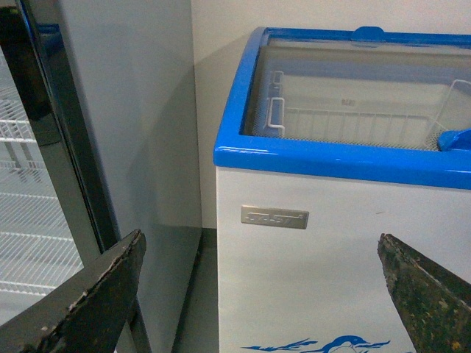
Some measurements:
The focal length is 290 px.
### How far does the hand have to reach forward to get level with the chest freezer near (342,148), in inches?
7.2in

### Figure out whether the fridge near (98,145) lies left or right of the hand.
Left

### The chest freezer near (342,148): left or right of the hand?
Right

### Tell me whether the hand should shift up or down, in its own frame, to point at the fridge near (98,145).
Down

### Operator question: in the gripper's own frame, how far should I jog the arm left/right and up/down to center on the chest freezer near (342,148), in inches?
3.7in right, 1.8in down

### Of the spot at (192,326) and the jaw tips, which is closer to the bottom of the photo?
The spot at (192,326)

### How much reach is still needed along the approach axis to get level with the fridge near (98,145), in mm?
256mm

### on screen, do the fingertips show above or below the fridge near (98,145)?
Below

